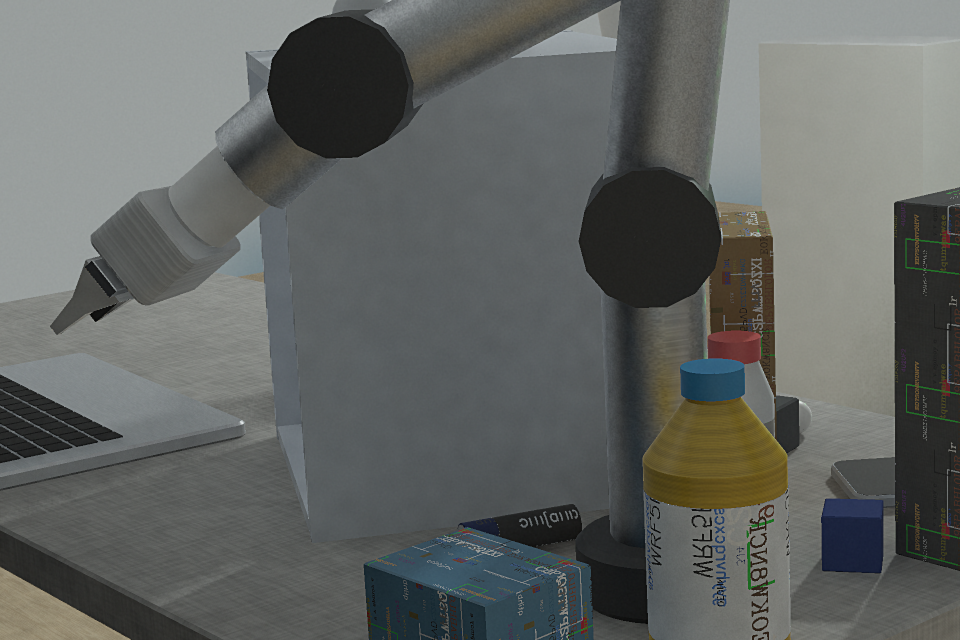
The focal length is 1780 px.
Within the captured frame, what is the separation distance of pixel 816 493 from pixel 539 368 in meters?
0.192

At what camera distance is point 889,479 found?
1093mm

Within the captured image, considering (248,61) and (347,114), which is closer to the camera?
(347,114)

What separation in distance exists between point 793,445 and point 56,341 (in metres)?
0.765

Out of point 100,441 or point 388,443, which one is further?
point 100,441

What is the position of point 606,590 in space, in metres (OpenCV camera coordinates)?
(0.065, 0.139, 0.913)

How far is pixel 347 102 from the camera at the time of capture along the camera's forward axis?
33.97 inches

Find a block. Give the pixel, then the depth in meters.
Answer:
[852, 535], 0.959 meters

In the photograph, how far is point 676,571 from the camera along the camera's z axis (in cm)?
82.8

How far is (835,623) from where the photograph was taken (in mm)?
897

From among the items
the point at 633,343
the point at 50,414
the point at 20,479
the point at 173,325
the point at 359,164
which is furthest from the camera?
the point at 173,325

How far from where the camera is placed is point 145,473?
1.220 meters

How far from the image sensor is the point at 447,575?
32.30 inches

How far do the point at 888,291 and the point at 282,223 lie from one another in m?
2.812

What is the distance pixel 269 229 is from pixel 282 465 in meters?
0.167

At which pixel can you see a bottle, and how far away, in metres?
(716, 516), 0.813 metres

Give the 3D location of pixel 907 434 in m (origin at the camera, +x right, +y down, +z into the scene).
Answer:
(0.233, 0.062, 0.967)

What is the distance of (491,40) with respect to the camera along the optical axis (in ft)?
2.845

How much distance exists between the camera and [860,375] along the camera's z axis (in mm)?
3974
